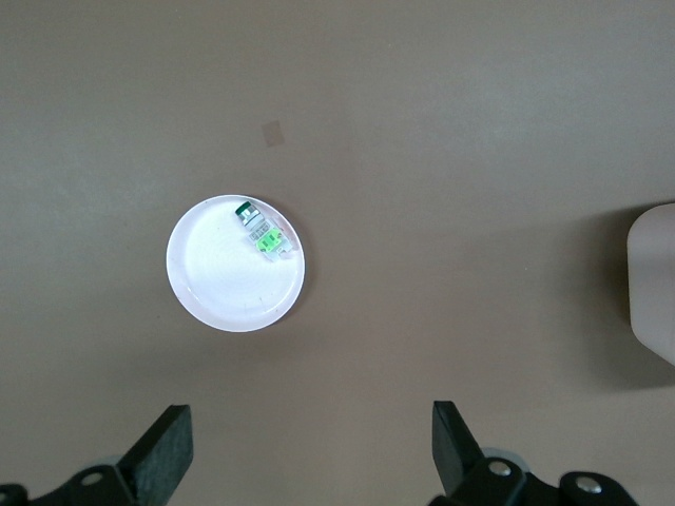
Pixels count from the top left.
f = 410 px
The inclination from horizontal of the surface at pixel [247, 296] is 1 deg.
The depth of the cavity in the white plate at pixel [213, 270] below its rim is 0.015 metres.
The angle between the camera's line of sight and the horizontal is 81 deg.
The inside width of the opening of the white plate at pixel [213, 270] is 0.175 metres.
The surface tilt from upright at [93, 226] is 90 deg.
